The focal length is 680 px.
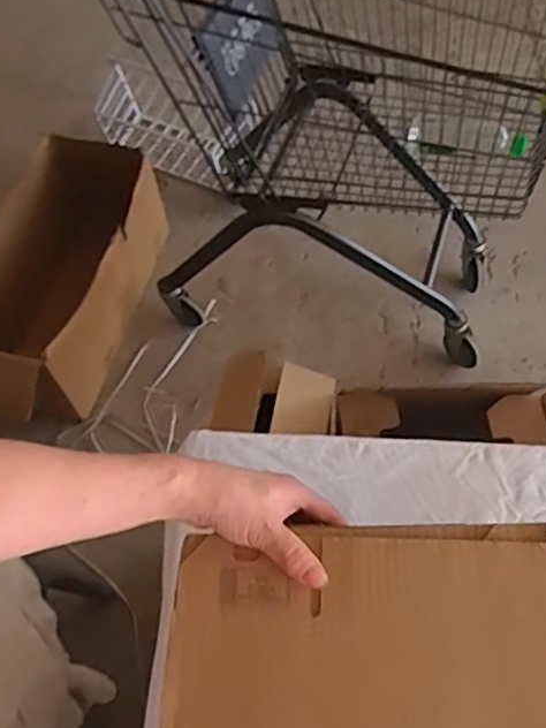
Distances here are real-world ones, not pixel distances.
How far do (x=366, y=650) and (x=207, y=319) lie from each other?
1212 mm

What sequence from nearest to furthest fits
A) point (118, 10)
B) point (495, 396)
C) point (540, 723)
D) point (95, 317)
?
point (540, 723), point (495, 396), point (118, 10), point (95, 317)

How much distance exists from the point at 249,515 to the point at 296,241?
4.275 ft

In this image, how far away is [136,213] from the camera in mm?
1568

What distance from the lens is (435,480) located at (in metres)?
0.655

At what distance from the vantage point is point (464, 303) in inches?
62.25

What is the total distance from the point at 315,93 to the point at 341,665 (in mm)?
1199

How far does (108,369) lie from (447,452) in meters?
1.068

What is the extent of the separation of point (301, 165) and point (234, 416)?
693 mm

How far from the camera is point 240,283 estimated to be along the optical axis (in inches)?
65.84

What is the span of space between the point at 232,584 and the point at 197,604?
0.091 ft

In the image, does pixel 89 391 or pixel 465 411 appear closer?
pixel 465 411

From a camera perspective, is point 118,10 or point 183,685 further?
point 118,10

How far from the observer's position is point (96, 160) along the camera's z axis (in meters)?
1.578

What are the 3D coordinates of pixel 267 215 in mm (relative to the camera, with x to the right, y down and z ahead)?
(-8, -276, 1266)

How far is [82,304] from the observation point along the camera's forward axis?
1354 millimetres

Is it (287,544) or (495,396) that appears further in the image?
(495,396)

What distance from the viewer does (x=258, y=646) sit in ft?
1.559

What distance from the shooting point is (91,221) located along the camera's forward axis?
1.622 metres

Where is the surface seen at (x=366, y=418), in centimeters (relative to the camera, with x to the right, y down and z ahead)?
(10.7, 6.3, 76.7)

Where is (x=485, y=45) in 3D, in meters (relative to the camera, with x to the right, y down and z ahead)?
(0.379, -0.566, 1.192)

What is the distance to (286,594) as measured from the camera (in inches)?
19.11

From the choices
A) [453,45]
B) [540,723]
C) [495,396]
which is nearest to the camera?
[540,723]
